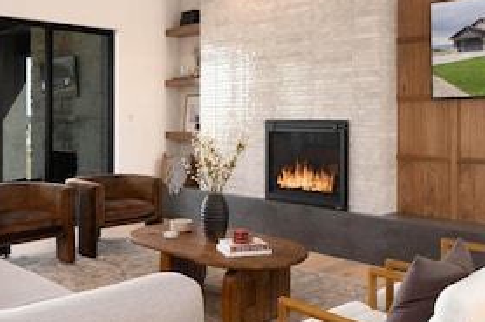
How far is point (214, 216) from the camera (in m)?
3.824
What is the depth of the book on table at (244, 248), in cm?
342.0
